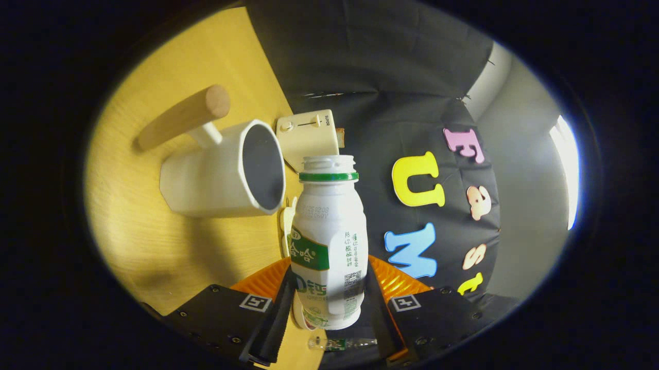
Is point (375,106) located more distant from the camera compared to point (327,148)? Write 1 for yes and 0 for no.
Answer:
1
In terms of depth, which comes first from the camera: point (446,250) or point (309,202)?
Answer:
Point (309,202).
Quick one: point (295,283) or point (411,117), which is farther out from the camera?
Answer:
Point (411,117).
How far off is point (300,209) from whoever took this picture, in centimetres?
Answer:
10.6cm.
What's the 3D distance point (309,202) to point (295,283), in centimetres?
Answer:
7.8cm.
